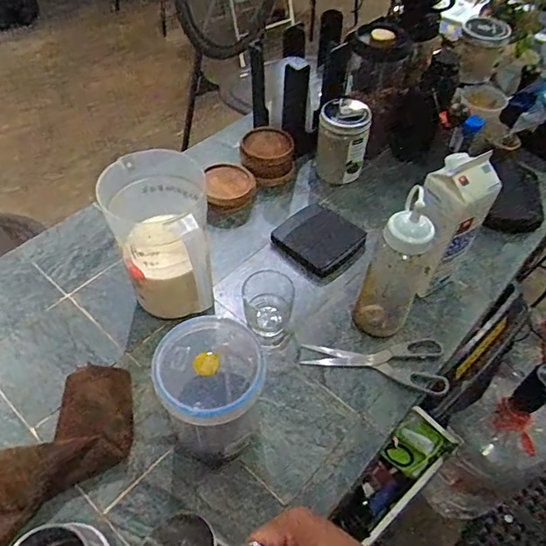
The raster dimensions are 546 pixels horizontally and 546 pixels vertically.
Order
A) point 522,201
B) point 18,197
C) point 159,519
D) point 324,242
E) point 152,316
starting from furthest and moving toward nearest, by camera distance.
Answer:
point 18,197
point 522,201
point 324,242
point 152,316
point 159,519

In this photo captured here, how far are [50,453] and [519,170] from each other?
37.56 inches

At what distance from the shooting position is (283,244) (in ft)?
2.652

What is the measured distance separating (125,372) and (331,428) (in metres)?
0.287

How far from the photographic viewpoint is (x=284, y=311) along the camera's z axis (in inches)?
28.89

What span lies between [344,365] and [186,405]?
0.916ft

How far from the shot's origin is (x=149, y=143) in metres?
2.475

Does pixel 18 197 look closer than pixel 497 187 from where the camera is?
No

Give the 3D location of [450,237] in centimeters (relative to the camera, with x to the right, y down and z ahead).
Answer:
(24.4, -4.9, 67.5)

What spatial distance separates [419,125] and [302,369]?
0.536 metres

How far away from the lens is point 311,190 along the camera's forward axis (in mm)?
956

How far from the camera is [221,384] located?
503 mm

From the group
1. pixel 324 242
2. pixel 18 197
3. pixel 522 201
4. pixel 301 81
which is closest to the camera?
pixel 324 242

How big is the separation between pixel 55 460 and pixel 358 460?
14.22 inches

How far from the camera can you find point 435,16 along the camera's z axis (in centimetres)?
88.1

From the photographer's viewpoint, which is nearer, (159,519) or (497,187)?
(159,519)

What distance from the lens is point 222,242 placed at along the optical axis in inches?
33.92

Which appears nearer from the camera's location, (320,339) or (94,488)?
(94,488)

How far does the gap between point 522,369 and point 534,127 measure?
715 mm

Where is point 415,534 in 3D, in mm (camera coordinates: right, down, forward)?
(421, 772, 1451)

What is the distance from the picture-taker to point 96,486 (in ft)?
1.909

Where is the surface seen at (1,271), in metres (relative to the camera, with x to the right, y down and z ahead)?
(-0.436, -0.002, 0.790)

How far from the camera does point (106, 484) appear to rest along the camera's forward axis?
0.584 m
